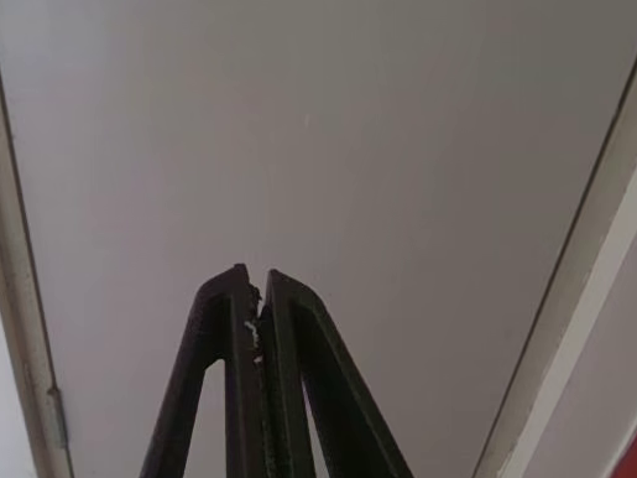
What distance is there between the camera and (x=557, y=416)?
0.857 m

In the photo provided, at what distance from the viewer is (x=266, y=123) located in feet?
2.249

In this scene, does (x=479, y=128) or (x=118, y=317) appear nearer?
(x=479, y=128)

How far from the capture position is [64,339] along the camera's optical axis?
2.746 ft

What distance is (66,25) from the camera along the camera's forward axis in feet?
2.066

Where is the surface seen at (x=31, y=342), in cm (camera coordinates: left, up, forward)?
(31.1, -11.0, 83.8)

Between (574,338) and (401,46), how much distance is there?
1.117ft

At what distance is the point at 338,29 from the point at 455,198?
0.614ft

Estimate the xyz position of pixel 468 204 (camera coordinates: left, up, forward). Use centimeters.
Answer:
(-12.6, 2.8, 73.9)

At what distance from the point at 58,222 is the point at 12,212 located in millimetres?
44

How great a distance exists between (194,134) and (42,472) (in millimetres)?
511

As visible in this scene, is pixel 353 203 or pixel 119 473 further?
pixel 119 473

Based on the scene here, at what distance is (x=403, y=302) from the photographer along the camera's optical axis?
0.809 m

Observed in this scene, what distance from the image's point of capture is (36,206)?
73.2 centimetres

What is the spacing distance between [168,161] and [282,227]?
12.1 cm

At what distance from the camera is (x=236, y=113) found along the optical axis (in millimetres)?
680

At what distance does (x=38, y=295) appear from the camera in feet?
2.623

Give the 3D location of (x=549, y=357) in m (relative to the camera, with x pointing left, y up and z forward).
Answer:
(-0.228, -0.120, 0.847)

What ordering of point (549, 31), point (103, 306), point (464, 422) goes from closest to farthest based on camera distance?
point (549, 31), point (103, 306), point (464, 422)

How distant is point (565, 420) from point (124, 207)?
1.631 feet

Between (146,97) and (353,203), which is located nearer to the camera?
(146,97)

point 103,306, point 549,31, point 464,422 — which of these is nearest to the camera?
point 549,31

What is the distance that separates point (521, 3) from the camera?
0.633m
